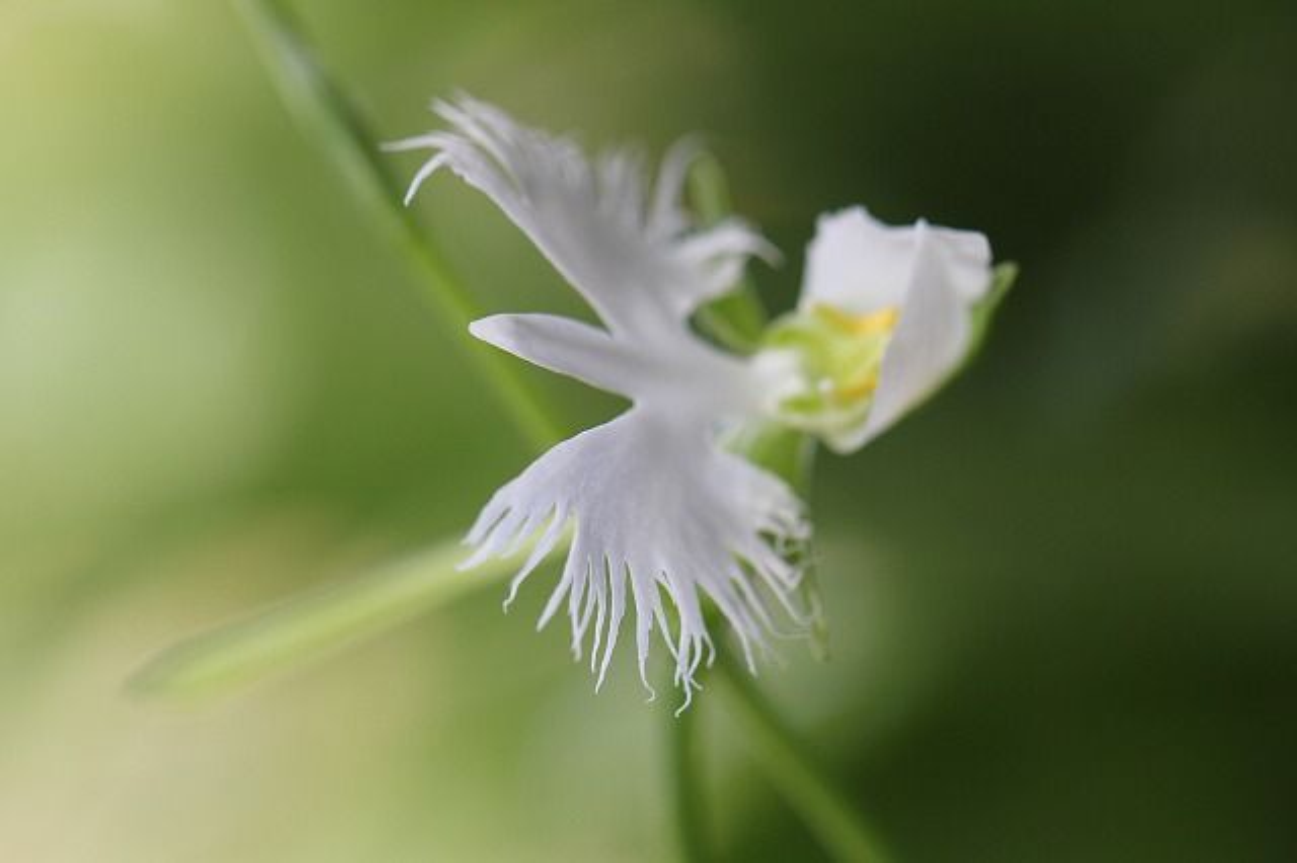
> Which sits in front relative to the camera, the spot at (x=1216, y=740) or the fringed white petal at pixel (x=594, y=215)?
The fringed white petal at pixel (x=594, y=215).
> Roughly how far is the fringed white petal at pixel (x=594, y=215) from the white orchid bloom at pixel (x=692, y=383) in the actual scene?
0.5 in.
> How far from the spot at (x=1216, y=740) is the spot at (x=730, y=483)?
2.7 in.
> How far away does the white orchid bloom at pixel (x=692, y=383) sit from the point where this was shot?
5.4 in.
